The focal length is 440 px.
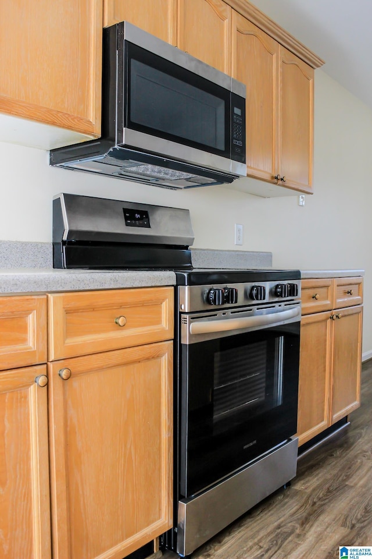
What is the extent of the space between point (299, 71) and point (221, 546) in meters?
2.36

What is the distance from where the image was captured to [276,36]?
7.39 ft

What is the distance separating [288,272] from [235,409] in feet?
2.12

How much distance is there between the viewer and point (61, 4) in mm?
1338

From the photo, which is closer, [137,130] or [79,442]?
[79,442]

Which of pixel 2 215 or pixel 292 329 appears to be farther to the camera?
pixel 292 329

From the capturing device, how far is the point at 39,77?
4.27 ft

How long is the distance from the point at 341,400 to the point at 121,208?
165cm

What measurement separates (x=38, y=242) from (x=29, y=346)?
648 mm

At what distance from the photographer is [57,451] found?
3.70 ft

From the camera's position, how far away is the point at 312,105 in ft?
8.48

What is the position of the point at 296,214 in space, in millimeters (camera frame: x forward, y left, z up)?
(3256, -820, 480)

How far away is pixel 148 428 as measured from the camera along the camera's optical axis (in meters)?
1.37

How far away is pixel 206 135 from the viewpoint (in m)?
1.78

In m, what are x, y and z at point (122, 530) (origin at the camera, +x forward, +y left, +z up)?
(1.31, 0.19, -0.75)

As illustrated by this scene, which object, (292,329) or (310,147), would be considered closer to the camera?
(292,329)

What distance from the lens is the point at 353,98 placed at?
3.99 m

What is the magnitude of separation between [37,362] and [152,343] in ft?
1.29

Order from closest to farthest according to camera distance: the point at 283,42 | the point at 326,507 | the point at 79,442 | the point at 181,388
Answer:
the point at 79,442 < the point at 181,388 < the point at 326,507 < the point at 283,42

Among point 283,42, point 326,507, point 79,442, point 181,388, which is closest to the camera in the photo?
point 79,442

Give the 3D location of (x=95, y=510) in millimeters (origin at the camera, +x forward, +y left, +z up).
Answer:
(1230, 254, -645)

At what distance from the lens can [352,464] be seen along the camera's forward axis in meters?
2.20

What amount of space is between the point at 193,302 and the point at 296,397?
2.85ft
